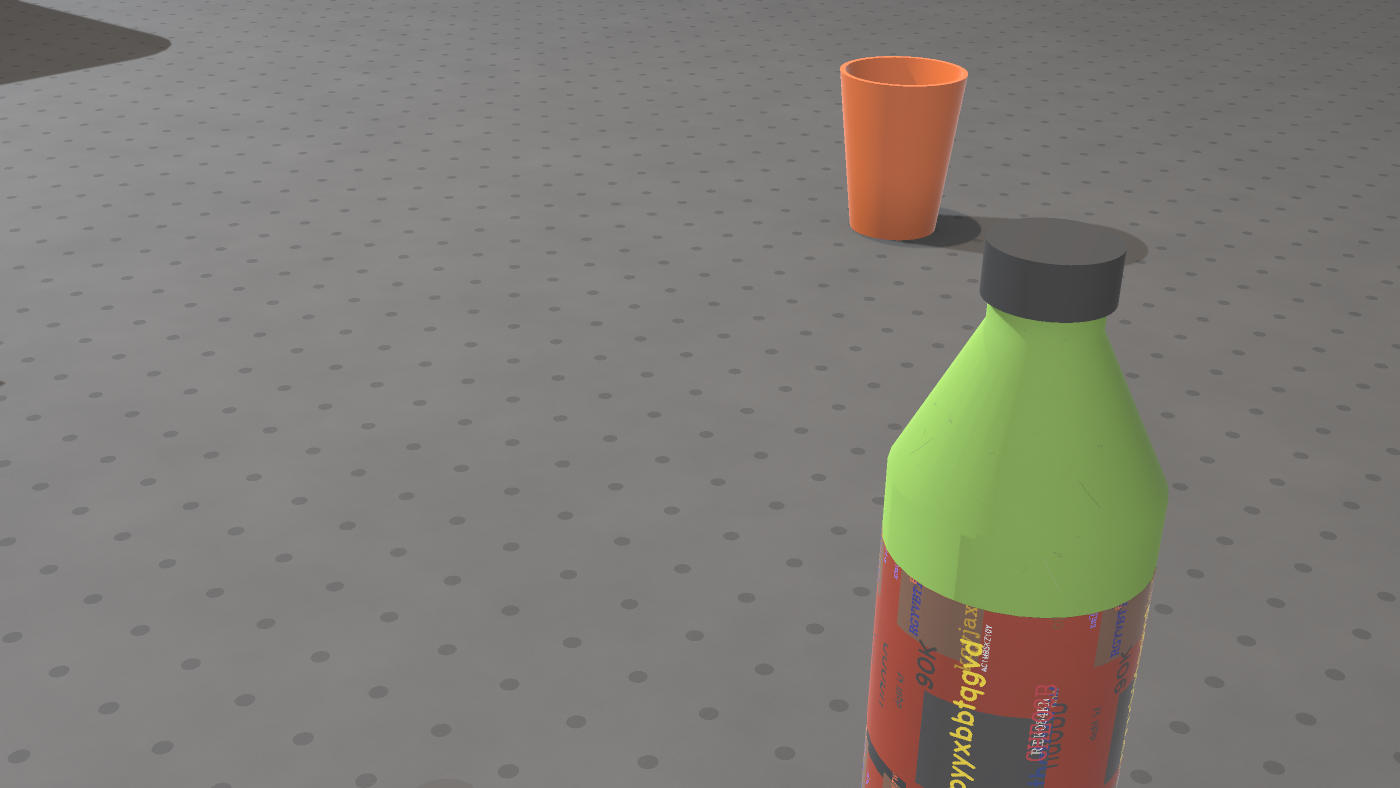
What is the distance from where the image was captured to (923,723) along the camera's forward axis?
34.0 centimetres

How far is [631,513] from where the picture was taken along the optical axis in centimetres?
57.2

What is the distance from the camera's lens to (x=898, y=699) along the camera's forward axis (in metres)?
0.345

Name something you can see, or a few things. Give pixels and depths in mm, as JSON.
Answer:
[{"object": "bottle", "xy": [1018, 537], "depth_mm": 308}]

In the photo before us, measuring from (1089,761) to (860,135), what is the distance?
1.809ft

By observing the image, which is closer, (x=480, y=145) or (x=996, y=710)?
(x=996, y=710)

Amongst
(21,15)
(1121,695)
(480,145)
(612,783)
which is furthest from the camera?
(21,15)

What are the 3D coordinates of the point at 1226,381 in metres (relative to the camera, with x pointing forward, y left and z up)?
(0.688, -0.253, 0.006)

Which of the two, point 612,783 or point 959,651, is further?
point 612,783

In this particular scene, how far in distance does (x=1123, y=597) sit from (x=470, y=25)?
1.188 meters

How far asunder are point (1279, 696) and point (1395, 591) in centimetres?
9.0

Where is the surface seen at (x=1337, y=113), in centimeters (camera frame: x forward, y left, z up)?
(113.4, -50.4, 22.2)

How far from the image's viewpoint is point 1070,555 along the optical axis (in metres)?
0.308

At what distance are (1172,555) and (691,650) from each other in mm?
194

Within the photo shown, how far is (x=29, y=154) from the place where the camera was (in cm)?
99.5

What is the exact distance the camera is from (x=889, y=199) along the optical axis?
0.846 meters

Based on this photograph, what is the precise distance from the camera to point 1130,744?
44.9 centimetres

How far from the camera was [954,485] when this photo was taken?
31.5 centimetres
